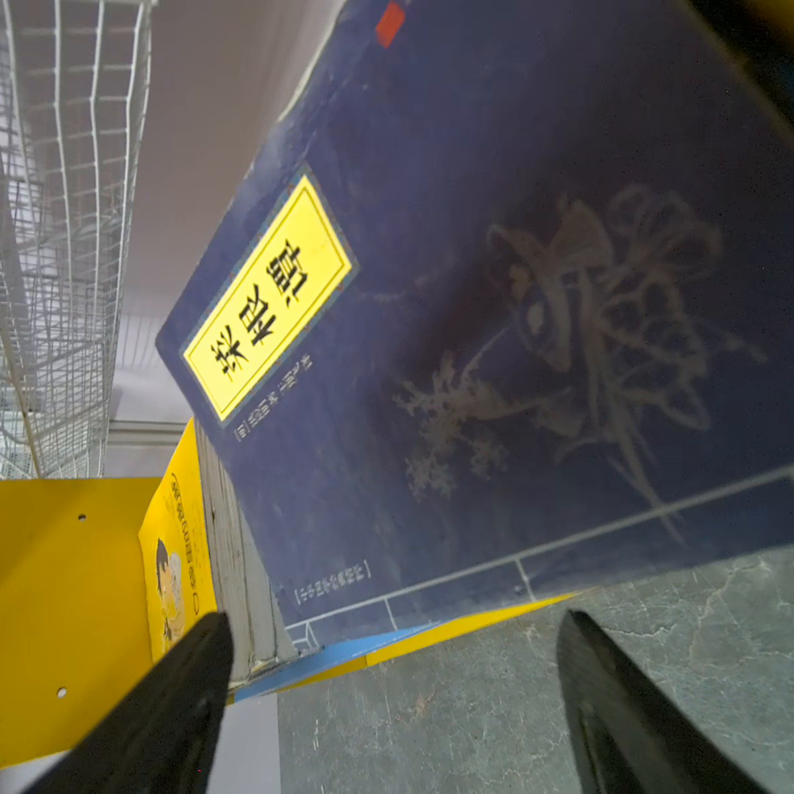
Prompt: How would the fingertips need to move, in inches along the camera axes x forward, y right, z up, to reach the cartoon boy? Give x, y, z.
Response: (10.0, -6.8, -3.2)

